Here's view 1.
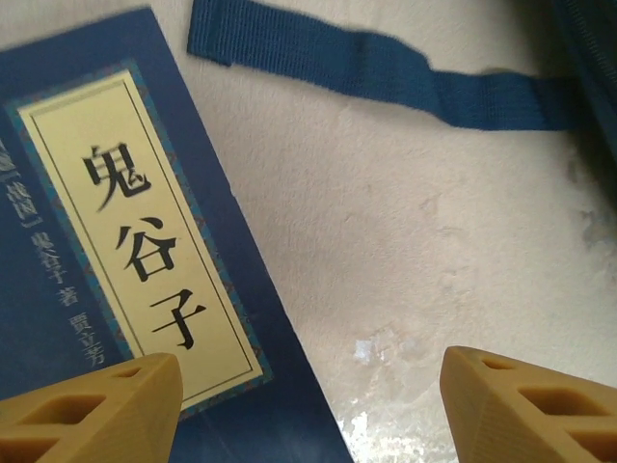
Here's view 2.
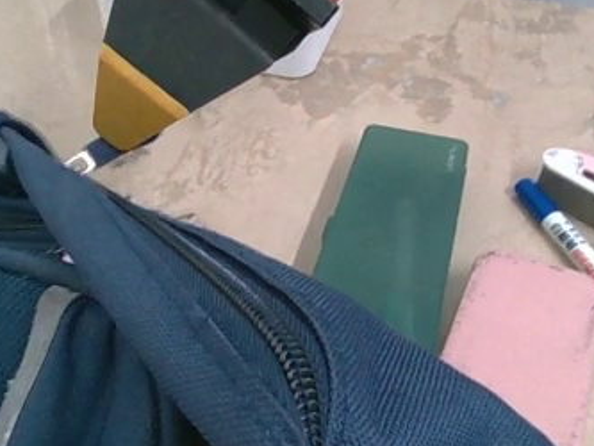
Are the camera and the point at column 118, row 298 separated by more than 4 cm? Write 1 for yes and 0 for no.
1

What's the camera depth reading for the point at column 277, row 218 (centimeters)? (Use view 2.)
42.9 cm

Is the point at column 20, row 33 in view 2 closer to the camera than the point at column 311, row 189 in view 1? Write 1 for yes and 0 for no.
0

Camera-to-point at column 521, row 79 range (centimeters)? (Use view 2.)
55.1 cm

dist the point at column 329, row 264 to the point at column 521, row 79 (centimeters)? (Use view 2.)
27.6 cm

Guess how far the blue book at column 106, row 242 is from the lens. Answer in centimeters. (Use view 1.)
10.3 cm

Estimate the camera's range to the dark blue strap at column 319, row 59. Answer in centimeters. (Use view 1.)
13.6 cm

